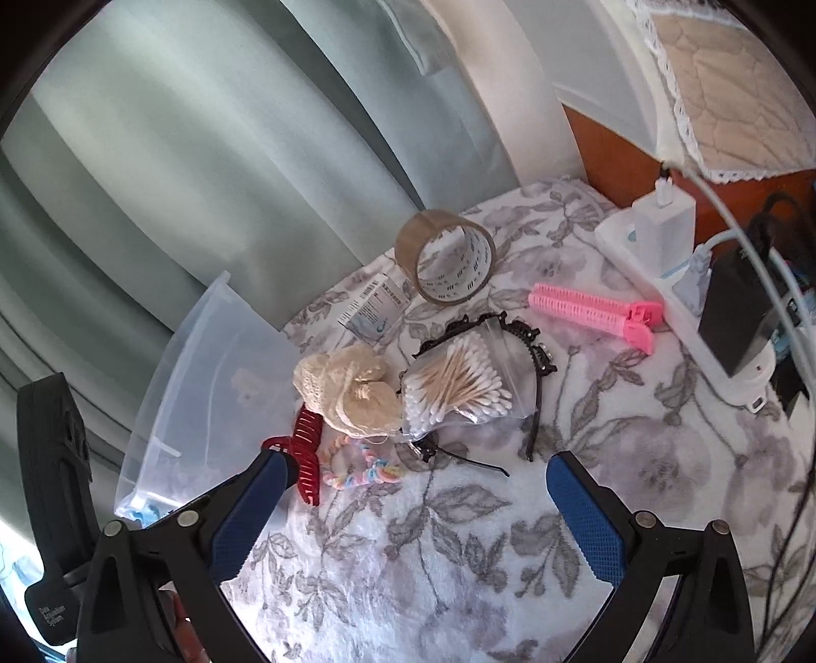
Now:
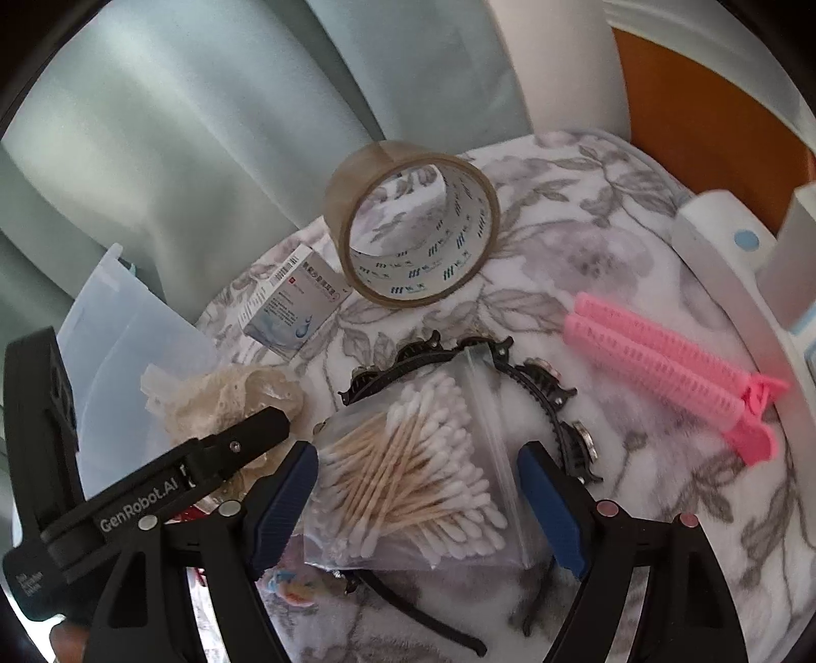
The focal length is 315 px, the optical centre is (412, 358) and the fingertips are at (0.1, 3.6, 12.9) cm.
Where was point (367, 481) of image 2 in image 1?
[438, 383]
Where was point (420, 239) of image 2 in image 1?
[451, 267]
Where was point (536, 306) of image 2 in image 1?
[519, 296]
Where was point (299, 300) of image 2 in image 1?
[380, 308]
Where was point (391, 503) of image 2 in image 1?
[450, 393]
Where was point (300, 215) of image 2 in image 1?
[364, 254]
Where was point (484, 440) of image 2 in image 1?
[494, 358]
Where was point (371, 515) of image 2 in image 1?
[441, 400]
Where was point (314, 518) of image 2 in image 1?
[409, 407]
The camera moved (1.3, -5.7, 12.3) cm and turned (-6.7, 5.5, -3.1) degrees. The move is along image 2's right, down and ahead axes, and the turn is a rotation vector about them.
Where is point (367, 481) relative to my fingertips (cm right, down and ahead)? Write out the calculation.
In image 1: (438, 383)
Lens distortion: small
With the camera's turn undone = (438, 383) rotated by (6.7, -5.5, 3.1) degrees = (407, 347)
Disparity in y = 347 − 481 = -134 px
Pixels from centre = 347 − 358 = -11 px
Depth = (focal length × move down − pixels from centre × move ahead) / disparity = (315 × (-5.7) − (-11) × 12.3) / (-134) = (-1795.5 − (-135.3)) / (-134) = -1660.2 / (-134) = 12.4 cm
Right of the camera ≈ -1.9 cm
Down from the camera ≈ 5.2 cm
Offset = (right, down, depth) − fingertips = (-1.9, 5.2, 12.4) − (0.1, 3.6, 12.9) = (-2.0, 1.6, -0.5) cm
Is that point where the fingertips would close? maybe
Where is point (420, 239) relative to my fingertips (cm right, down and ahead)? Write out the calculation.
In image 1: (451, 267)
Lens distortion: too large to triangulate
Depth by eye ≈ 20.9 cm
Right of the camera ≈ 0.5 cm
Down from the camera ≈ -8.3 cm
Offset = (right, down, depth) − fingertips = (0.5, -8.3, 20.9) − (0.1, 3.6, 12.9) = (0.4, -11.9, 8.0) cm
Is that point where the fingertips would close? no
